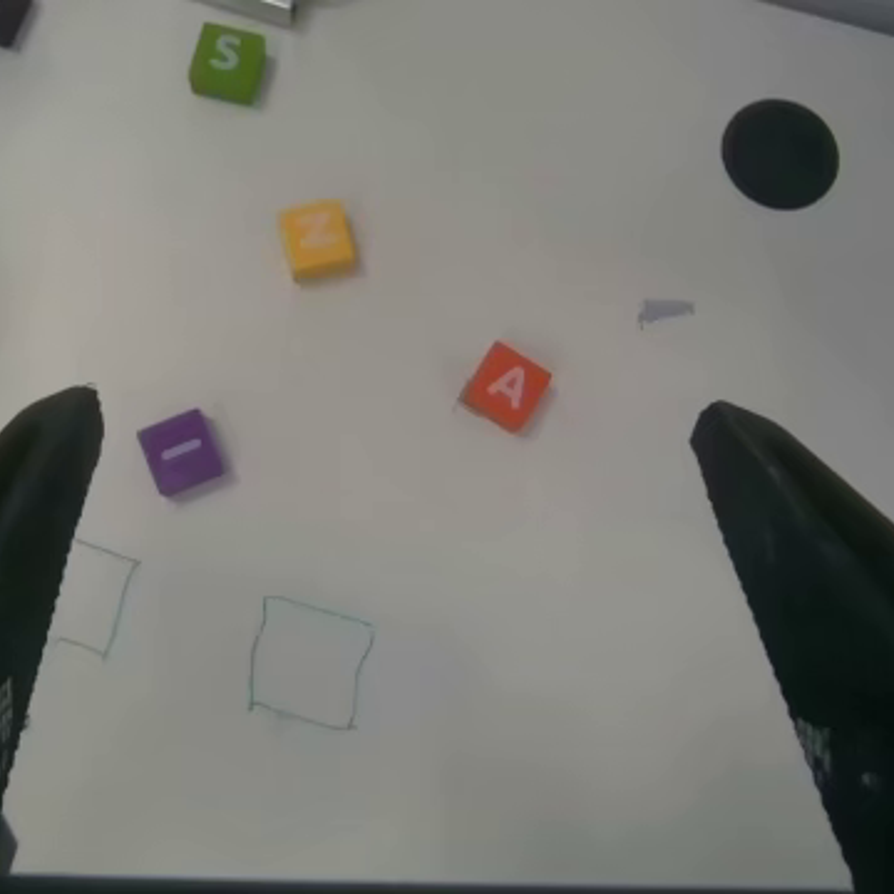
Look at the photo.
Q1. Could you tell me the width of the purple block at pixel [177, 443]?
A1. 0.029 meters

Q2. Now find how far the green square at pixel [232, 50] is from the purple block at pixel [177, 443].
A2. 0.188 meters

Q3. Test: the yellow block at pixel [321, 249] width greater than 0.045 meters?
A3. no

